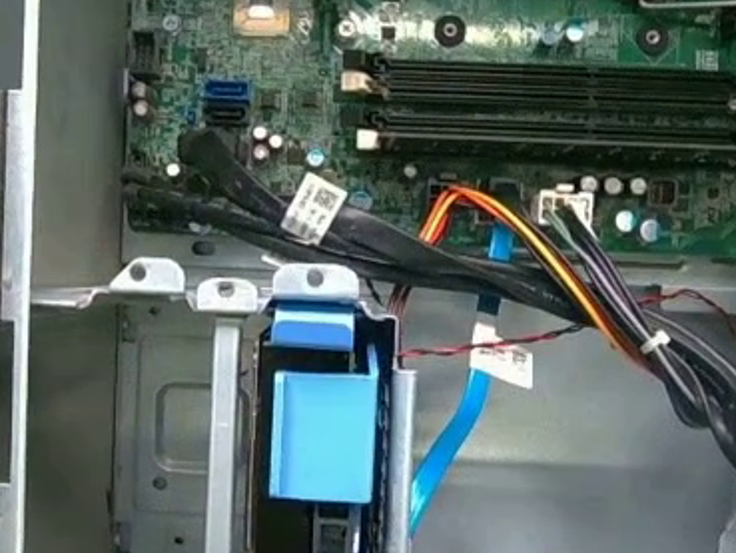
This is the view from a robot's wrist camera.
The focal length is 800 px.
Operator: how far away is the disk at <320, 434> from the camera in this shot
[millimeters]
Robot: 160
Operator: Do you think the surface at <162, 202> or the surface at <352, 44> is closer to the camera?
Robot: surface at <162, 202>
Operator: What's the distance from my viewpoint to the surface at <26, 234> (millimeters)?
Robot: 147
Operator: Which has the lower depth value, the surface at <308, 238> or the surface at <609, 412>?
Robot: surface at <308, 238>
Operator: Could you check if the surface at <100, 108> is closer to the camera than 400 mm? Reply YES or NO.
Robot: YES
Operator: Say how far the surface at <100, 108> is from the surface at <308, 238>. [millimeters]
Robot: 85
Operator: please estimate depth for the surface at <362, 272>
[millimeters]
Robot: 242
